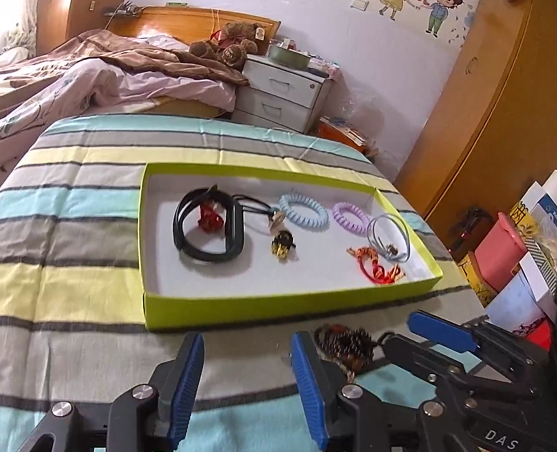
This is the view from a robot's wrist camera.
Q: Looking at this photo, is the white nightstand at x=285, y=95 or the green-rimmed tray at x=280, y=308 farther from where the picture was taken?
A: the white nightstand
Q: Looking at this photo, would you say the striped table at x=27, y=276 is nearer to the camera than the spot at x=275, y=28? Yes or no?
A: yes
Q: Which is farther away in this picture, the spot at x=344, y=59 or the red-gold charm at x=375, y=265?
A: the spot at x=344, y=59
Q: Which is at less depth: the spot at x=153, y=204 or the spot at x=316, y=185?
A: the spot at x=153, y=204
